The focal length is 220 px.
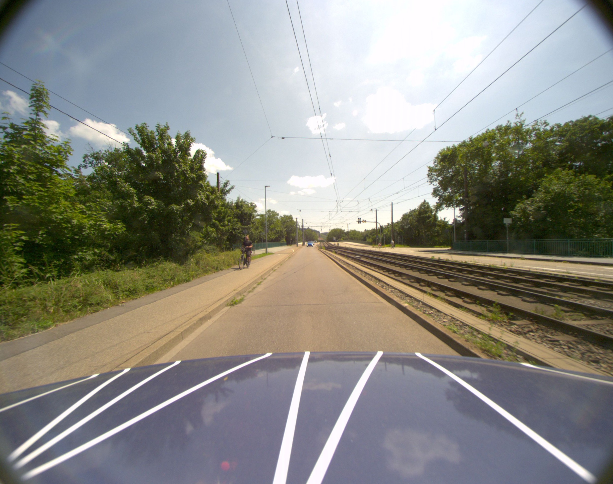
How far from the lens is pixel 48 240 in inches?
194

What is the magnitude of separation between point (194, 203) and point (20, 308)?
7455mm

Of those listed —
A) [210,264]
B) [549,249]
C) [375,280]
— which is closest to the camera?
[375,280]

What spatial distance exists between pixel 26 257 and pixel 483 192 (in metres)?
35.1

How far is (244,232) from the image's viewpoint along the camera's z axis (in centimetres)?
3245

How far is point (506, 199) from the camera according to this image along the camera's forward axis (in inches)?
1052

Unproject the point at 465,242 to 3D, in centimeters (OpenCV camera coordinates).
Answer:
(2391, -28, 3271)

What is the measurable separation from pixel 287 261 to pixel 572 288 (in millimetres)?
16036

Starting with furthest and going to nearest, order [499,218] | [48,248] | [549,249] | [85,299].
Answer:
[499,218] → [549,249] → [48,248] → [85,299]

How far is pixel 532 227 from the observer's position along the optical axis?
20.3 metres

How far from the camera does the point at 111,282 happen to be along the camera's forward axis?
528 cm

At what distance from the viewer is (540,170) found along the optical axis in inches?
1019

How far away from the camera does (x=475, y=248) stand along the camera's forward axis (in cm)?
2648

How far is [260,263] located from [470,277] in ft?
39.4

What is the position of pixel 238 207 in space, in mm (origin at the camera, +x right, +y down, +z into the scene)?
(-10299, -5479, 31832)

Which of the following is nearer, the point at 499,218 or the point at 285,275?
the point at 285,275

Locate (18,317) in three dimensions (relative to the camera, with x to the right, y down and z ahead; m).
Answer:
(-4.71, 1.19, 3.51)

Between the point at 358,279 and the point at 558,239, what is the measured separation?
83.7 feet

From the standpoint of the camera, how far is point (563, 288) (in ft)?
22.2

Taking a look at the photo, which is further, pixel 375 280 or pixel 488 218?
pixel 488 218

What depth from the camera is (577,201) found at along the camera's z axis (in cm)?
1745

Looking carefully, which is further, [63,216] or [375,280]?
[375,280]

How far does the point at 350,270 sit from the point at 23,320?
980 centimetres
